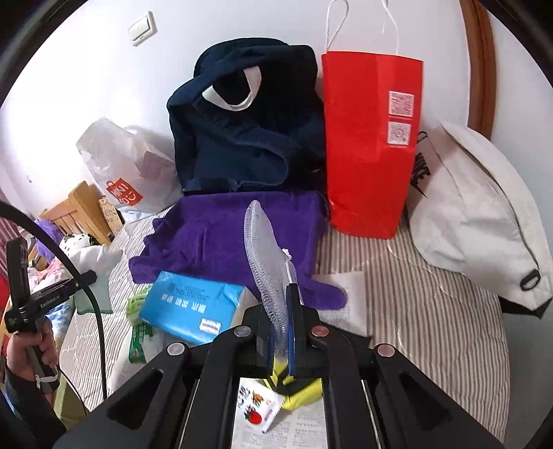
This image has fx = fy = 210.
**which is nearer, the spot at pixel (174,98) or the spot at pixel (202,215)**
The spot at pixel (174,98).

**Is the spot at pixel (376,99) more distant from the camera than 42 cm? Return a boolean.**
False

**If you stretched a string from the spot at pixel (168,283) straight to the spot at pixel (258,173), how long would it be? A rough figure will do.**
Around 29 cm.

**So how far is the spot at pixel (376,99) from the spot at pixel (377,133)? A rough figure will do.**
Around 4 cm.

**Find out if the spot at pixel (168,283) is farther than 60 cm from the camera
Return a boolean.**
False

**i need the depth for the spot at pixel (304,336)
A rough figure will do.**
Around 7 cm.

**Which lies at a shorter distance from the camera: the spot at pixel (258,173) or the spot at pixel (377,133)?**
The spot at pixel (377,133).

